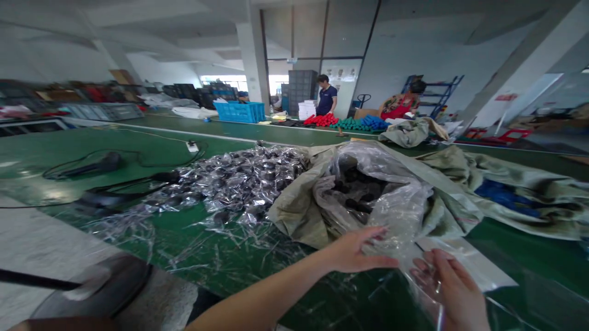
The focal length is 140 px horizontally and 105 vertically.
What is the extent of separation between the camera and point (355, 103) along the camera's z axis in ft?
14.770

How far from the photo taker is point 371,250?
1.092 ft

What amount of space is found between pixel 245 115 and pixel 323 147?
5.142 feet

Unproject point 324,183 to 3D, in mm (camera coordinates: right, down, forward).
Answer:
(103, 82, 573)

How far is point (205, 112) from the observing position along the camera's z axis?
213.8 cm

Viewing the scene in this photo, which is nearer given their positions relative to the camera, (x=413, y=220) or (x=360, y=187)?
(x=413, y=220)

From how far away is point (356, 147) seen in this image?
0.561 m

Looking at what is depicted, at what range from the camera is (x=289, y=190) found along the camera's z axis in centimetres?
46.7

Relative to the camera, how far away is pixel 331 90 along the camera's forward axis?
2.580 metres

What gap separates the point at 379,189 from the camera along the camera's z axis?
58.9cm

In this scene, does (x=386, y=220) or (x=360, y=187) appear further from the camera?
(x=360, y=187)

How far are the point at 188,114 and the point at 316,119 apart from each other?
1.792 metres

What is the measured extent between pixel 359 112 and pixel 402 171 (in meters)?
3.860

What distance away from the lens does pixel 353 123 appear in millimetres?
1769

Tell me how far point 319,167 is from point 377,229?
0.920 feet

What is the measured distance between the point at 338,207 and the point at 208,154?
3.717ft

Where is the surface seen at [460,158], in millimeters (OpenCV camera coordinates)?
(755, -53, 664)

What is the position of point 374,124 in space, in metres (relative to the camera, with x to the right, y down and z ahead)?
(0.901, -0.683, 1.691)

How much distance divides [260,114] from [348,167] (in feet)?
5.688

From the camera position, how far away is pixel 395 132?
4.017 ft
